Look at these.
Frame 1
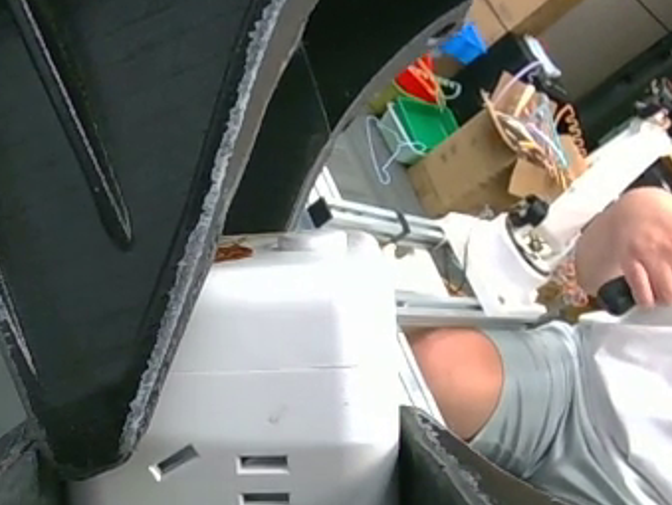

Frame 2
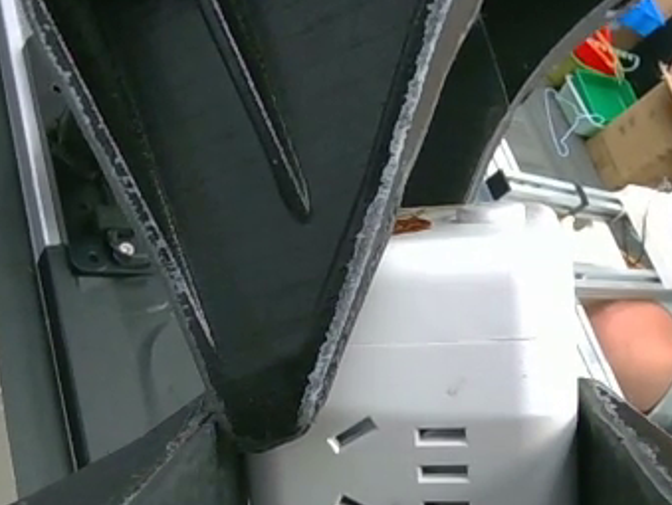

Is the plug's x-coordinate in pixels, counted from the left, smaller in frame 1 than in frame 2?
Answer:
Yes
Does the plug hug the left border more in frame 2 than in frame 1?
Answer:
No
